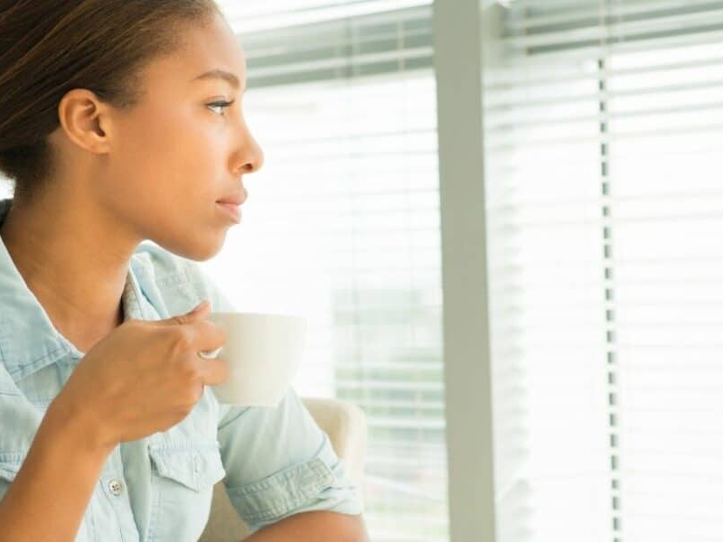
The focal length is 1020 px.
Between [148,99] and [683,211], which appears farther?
[683,211]

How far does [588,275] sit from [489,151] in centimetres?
30

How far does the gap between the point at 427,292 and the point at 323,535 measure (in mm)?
845

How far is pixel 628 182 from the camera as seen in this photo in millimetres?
1898

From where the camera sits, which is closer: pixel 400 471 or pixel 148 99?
pixel 148 99

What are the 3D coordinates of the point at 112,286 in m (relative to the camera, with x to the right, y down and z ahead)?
(-0.30, 0.02, 1.22)

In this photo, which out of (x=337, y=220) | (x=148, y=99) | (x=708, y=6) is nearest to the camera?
(x=148, y=99)

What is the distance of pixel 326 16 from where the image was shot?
2.16 metres

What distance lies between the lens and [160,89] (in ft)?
3.65

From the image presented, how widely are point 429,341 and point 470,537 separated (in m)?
0.39

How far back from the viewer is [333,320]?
7.05 ft

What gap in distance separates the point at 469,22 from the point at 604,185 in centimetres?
40

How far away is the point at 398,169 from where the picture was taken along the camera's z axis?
81.8 inches

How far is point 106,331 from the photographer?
48.5 inches

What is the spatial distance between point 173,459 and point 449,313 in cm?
84

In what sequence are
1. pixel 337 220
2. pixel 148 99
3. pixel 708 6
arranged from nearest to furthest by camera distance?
pixel 148 99 < pixel 708 6 < pixel 337 220

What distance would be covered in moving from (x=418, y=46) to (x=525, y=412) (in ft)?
2.47

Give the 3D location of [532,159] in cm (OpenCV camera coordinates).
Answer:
(33, -22, 197)

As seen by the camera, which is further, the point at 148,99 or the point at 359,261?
the point at 359,261

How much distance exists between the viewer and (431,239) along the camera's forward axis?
204 cm

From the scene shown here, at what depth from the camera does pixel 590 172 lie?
76.2 inches

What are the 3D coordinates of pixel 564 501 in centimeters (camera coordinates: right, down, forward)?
(39, 44, 195)

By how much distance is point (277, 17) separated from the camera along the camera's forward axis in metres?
2.23
